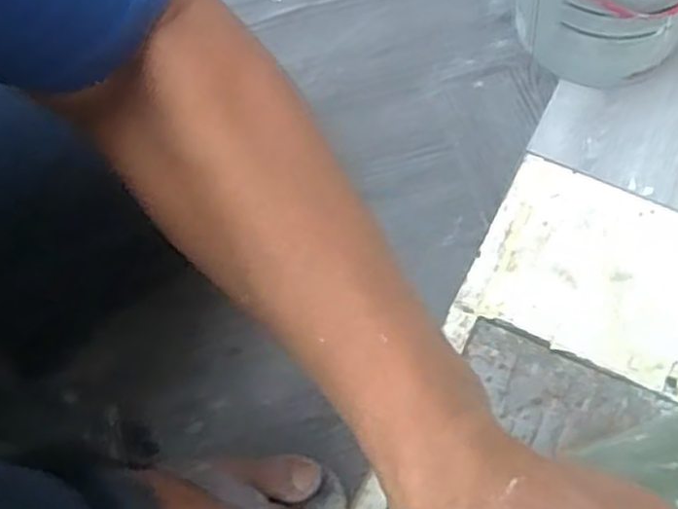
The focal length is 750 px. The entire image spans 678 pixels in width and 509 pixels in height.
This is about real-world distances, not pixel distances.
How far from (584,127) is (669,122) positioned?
0.083m

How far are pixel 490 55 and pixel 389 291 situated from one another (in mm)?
469

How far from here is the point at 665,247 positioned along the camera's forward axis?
61.6 cm

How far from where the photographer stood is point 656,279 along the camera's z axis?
0.608 meters

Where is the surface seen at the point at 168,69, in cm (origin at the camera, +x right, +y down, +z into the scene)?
(-6.9, -7.6, 31.2)

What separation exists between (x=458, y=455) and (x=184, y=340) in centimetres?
43.5

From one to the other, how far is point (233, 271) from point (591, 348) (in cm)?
38.3

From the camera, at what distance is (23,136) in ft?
1.668

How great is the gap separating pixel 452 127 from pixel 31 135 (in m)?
0.355

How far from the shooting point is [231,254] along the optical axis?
31.8 centimetres

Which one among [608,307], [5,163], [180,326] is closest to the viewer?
[5,163]

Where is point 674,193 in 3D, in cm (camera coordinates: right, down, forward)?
(30.0, -5.3, 63.1)

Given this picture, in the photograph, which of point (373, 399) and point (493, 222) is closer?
point (373, 399)

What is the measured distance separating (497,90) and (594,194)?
0.139 metres

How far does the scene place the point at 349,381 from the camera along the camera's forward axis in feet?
0.968

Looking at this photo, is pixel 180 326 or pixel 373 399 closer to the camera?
pixel 373 399

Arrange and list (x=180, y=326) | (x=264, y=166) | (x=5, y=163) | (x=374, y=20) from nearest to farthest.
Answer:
(x=264, y=166) < (x=5, y=163) < (x=180, y=326) < (x=374, y=20)

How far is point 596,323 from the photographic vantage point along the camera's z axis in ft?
1.999

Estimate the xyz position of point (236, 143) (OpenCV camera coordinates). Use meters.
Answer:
(-0.041, -0.046, 0.311)

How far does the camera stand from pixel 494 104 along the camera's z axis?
69.2 cm

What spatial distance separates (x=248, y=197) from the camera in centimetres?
31.0

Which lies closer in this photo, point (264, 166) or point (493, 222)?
point (264, 166)

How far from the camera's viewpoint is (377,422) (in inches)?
11.39
